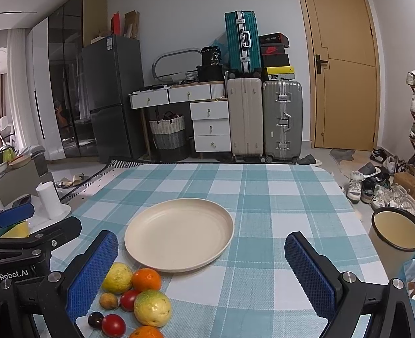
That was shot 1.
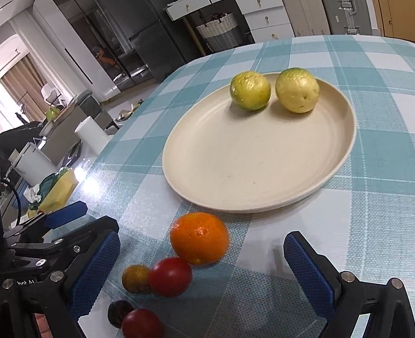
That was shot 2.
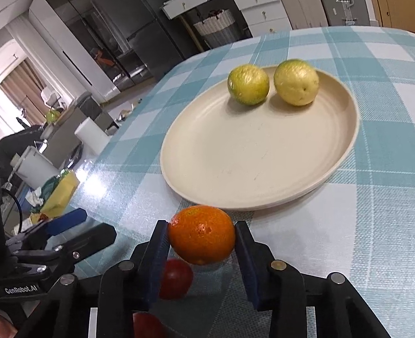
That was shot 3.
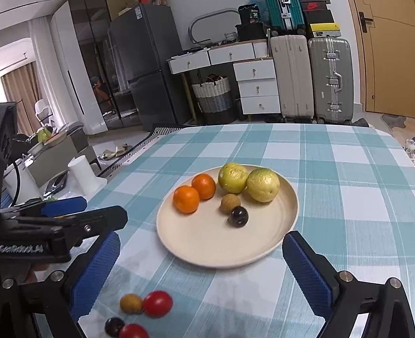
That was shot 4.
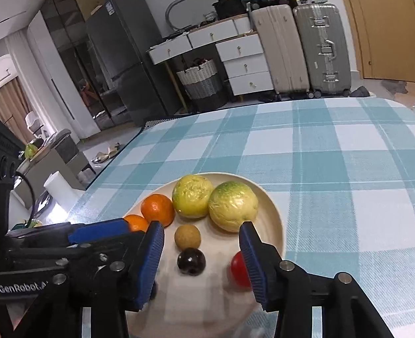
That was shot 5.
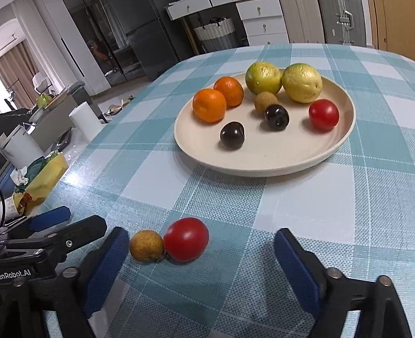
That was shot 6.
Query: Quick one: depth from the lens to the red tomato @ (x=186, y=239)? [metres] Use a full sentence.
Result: Looking through the camera, the red tomato @ (x=186, y=239) is about 0.13 meters away.
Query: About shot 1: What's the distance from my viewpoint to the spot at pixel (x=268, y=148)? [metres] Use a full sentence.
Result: The spot at pixel (x=268, y=148) sits 1.99 meters from the camera.
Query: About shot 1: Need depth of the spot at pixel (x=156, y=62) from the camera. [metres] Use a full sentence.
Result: The distance between the camera and the spot at pixel (x=156, y=62) comes out to 2.20 meters.
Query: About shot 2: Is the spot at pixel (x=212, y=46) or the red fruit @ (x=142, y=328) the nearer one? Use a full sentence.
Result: The nearer to the camera, of the spot at pixel (x=212, y=46) and the red fruit @ (x=142, y=328), is the red fruit @ (x=142, y=328).
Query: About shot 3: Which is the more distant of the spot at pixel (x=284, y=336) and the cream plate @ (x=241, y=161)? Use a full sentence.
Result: Measured from the camera, the farther of the spot at pixel (x=284, y=336) and the cream plate @ (x=241, y=161) is the cream plate @ (x=241, y=161).
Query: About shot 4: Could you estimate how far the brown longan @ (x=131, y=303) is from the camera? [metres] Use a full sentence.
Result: The range from the camera to the brown longan @ (x=131, y=303) is 0.18 meters.
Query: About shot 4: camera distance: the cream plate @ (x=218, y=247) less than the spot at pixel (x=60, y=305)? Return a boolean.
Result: false
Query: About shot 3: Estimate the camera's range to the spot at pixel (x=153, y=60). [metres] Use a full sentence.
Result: The camera is separated from the spot at pixel (x=153, y=60) by 2.05 meters.
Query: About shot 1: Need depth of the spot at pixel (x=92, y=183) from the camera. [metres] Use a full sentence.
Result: From where the picture was taken, the spot at pixel (x=92, y=183) is about 1.76 meters away.
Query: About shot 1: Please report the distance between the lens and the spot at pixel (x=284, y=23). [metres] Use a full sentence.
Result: From the lens, the spot at pixel (x=284, y=23) is about 1.82 meters away.
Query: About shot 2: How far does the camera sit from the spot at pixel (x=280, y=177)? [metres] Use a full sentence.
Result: Seen from the camera, the spot at pixel (x=280, y=177) lies at a depth of 0.17 meters.
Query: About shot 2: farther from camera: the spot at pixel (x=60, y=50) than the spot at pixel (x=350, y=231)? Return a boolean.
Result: true
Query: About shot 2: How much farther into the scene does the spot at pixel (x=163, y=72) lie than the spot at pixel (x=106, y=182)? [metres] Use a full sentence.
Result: Relative to the camera, the spot at pixel (x=163, y=72) is deeper than the spot at pixel (x=106, y=182) by 1.87 meters.
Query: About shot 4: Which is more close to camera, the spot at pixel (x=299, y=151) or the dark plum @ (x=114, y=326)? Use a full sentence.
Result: In the depth comparison of the spot at pixel (x=299, y=151) and the dark plum @ (x=114, y=326), the closer one is the dark plum @ (x=114, y=326).
